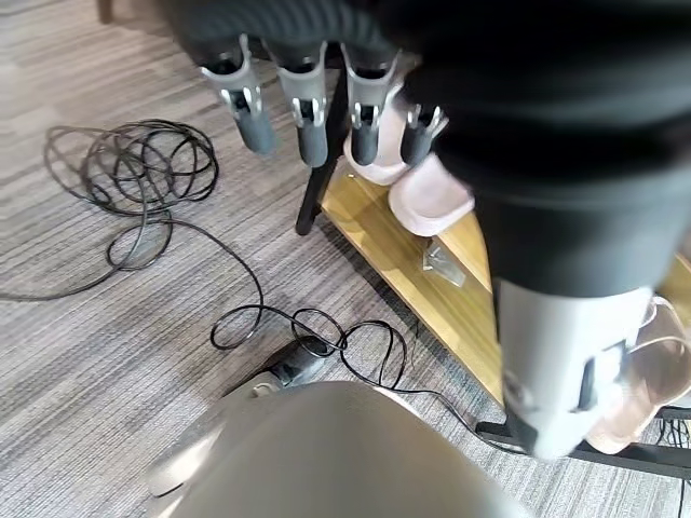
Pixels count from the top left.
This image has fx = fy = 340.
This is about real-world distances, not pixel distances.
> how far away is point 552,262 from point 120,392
23.9 inches.
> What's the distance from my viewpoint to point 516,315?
2.8 inches.
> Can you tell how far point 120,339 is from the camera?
20.5 inches.
